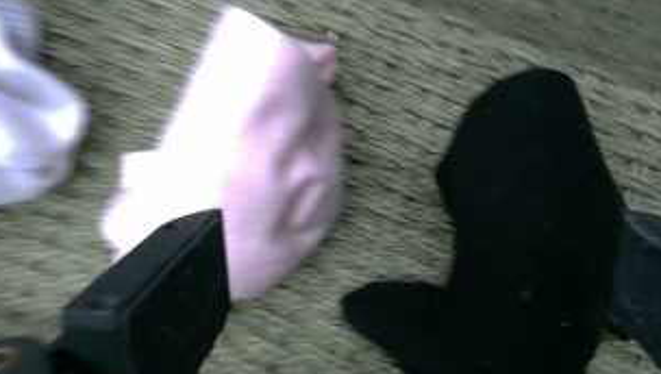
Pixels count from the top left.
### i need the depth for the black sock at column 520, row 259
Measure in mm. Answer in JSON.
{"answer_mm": 149}

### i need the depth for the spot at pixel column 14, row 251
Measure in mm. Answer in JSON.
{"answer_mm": 201}

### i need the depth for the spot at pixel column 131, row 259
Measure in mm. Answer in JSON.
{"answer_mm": 77}

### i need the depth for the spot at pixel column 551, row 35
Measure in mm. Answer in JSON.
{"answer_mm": 180}

